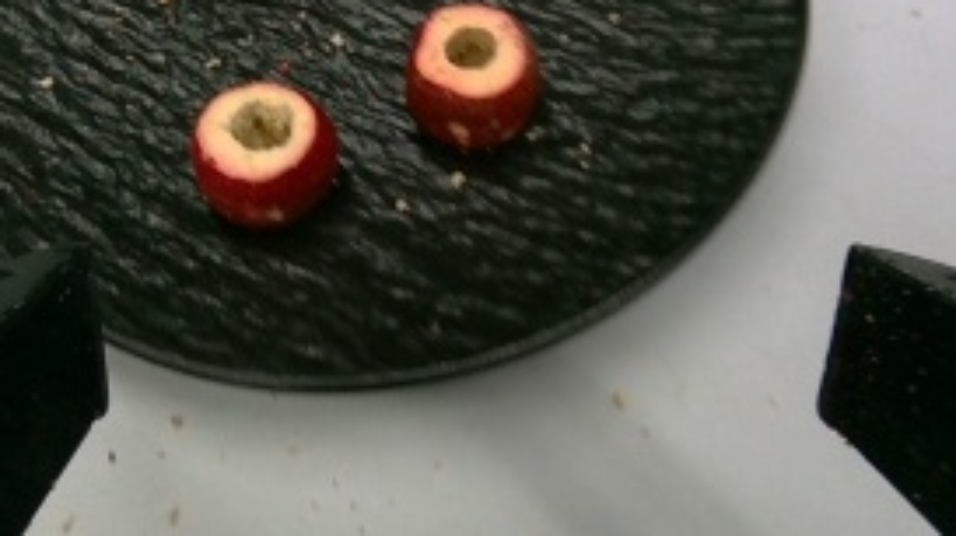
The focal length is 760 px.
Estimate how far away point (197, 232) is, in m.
0.17
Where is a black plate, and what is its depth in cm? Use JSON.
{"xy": [460, 253], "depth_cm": 15.6}
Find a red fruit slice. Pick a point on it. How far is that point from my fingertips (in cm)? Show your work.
Where the fingertips would meet: pixel (450, 250), depth ≈ 11.2 cm
Red fruit slice: pixel (264, 145), depth ≈ 16.0 cm
Ahead = object depth - fingertip depth = 16.0 - 11.2 = 4.8 cm
Right of the fingertips ≈ -3.5 cm
Down from the fingertips ≈ -1.9 cm
Distance = √(ahead² + right² + down²) = √(4.8² + (-3.5)² + (-1.9)²) = 6.2 cm
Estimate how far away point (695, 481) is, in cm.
14.7
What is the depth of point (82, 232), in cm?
16.3
